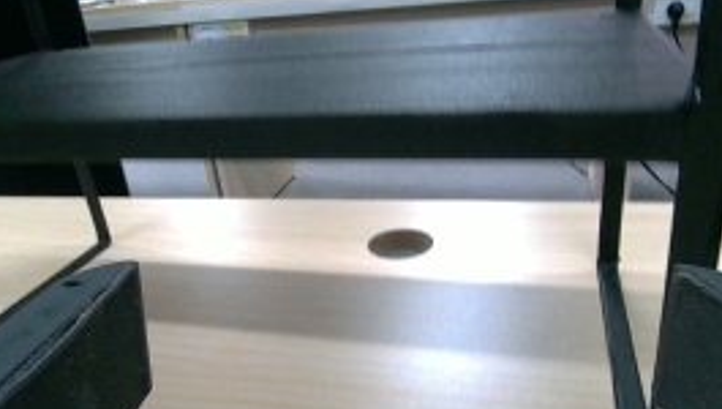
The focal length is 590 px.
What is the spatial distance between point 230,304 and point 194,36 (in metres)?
1.431

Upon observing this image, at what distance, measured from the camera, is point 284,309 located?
0.337 m

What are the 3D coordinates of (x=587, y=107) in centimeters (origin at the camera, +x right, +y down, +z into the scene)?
(5.6, -2.4, 14.9)

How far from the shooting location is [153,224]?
0.467 metres

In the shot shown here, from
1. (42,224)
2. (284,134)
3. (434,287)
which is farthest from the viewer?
(42,224)

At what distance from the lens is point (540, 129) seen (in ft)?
0.496

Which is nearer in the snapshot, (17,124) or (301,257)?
(17,124)

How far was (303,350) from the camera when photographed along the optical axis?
30.0 cm

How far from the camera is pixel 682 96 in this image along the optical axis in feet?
0.492

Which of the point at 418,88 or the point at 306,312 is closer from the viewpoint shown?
the point at 418,88

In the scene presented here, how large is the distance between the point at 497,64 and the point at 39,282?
0.343 metres

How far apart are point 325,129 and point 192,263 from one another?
0.262 meters

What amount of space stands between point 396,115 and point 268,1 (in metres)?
1.479

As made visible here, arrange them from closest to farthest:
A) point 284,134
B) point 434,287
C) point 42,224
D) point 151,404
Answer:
1. point 284,134
2. point 151,404
3. point 434,287
4. point 42,224

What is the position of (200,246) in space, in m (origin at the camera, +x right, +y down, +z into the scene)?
(-0.115, 0.031, 0.422)

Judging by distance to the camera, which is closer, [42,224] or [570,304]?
[570,304]

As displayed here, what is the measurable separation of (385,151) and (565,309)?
19.3cm

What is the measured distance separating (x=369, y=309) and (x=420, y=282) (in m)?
0.039

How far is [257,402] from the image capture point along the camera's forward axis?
0.268 m

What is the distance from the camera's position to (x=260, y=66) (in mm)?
250

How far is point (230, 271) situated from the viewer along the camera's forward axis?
0.384 m

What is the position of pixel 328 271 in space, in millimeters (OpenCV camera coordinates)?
(-21, 42, 372)

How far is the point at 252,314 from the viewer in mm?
335
